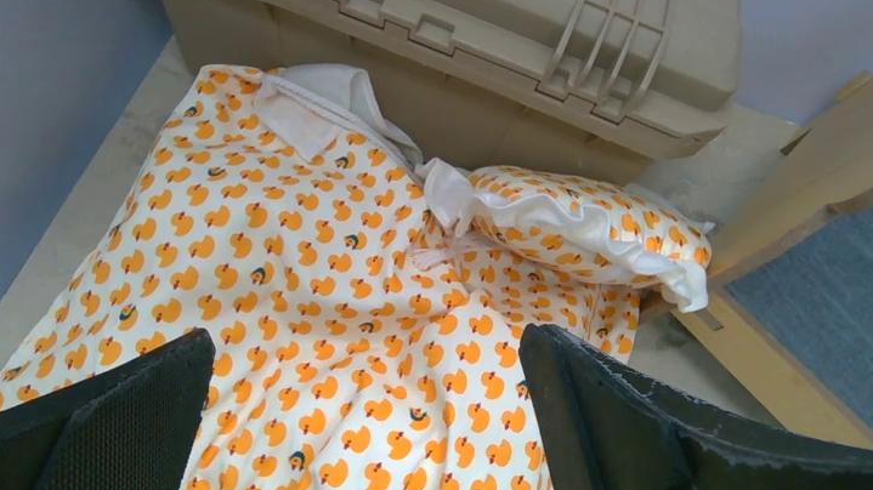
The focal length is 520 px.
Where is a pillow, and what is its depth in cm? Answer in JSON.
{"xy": [573, 222], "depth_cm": 30.5}
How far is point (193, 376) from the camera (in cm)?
12.7
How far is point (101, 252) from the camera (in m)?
0.351
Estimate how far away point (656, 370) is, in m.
0.457
